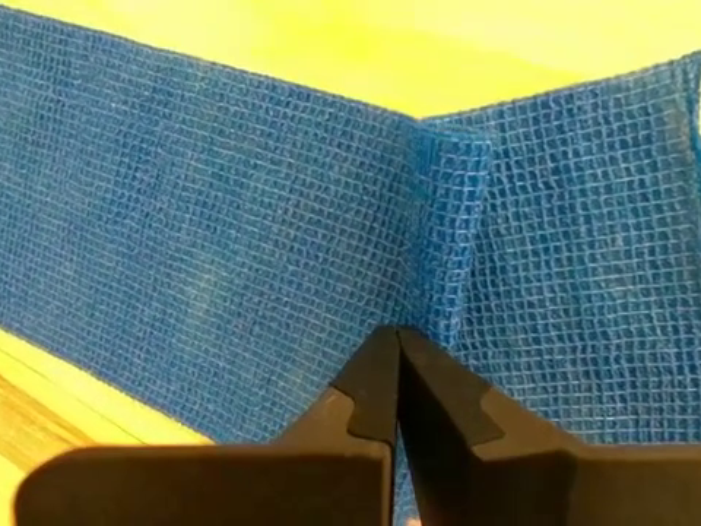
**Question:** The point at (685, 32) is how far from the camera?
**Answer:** The camera is 3.6 inches from the point at (685, 32).

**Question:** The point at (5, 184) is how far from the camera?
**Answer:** The camera is 6.0 inches from the point at (5, 184).

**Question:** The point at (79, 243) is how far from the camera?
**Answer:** The camera is 5.7 inches from the point at (79, 243).

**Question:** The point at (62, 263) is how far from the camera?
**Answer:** The camera is 5.8 inches from the point at (62, 263).

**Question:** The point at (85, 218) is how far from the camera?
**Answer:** The camera is 5.6 inches from the point at (85, 218).

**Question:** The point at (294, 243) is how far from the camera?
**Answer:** The camera is 4.8 inches from the point at (294, 243).

